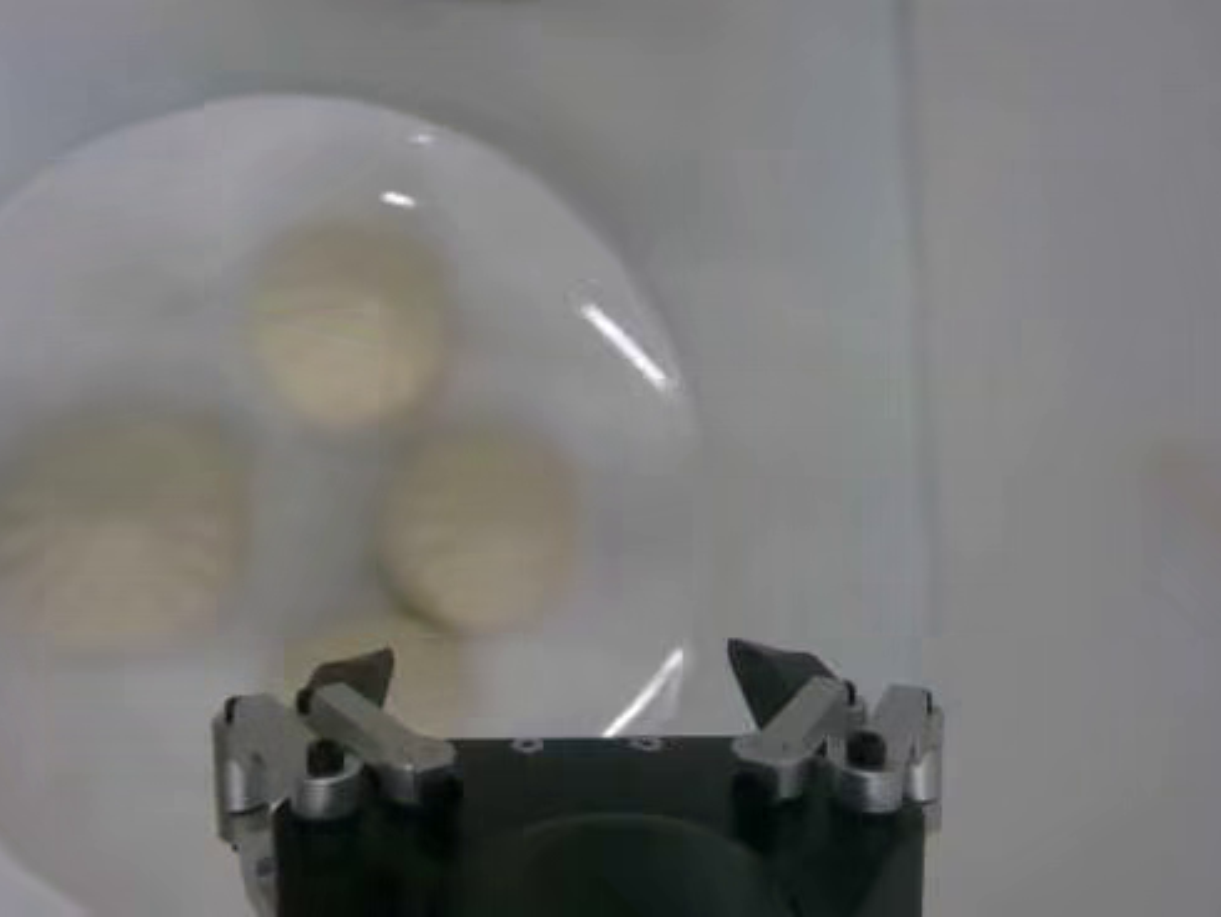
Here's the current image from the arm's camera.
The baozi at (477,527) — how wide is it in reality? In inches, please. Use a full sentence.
Side to side, the width of the baozi at (477,527) is about 3.3 inches.

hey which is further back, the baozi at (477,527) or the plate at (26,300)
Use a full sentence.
Between the plate at (26,300) and the baozi at (477,527), the one that lies farther from the camera is the baozi.

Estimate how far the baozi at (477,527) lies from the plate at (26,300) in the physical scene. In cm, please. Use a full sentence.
The plate at (26,300) and the baozi at (477,527) are 17.9 centimeters apart.

